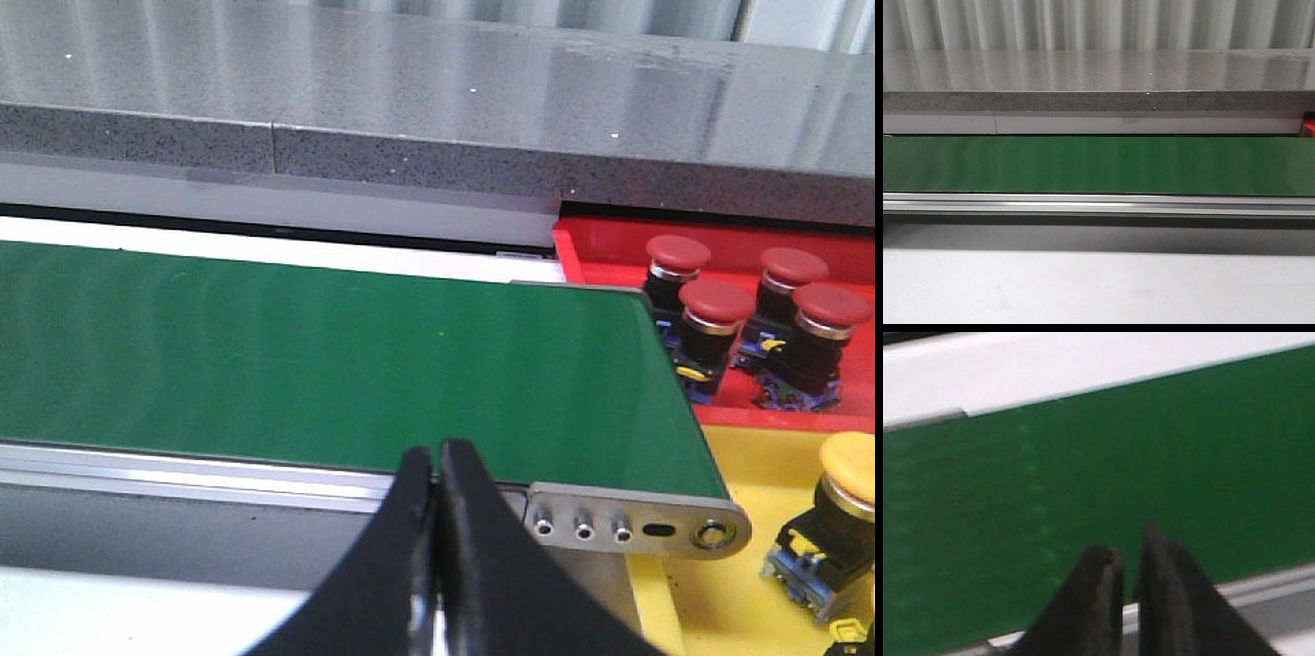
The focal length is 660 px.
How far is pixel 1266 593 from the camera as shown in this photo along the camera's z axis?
339 millimetres

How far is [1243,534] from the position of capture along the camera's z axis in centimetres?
34.6

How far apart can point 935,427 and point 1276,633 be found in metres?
0.23

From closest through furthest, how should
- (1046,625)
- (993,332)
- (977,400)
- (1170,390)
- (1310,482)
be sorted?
(1046,625) < (1310,482) < (1170,390) < (977,400) < (993,332)

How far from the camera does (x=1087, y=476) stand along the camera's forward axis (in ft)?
1.24

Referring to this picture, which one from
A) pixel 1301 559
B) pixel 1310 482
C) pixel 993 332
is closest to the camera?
pixel 1301 559

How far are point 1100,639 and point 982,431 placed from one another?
327mm

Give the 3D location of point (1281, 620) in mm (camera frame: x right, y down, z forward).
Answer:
(99, 68, 363)

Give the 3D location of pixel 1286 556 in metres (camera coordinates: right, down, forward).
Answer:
(0.094, 0.031, 0.336)

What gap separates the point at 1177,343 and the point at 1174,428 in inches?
6.84

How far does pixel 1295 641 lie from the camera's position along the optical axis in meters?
0.38

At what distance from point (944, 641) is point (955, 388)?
26.1cm

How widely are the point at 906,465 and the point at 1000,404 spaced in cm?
13.9

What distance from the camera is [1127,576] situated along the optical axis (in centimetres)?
33.6

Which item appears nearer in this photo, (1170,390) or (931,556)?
(931,556)

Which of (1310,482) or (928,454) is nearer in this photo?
(1310,482)

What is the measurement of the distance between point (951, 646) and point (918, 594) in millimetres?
35

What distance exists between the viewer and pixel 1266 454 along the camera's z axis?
1.233ft

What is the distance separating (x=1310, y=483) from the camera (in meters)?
0.36

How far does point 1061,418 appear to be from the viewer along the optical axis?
1.332 feet

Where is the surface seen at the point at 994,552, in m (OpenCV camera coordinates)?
(-0.054, 0.030, 0.353)

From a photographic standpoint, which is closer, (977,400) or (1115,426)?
(1115,426)

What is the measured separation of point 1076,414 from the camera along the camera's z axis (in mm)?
407
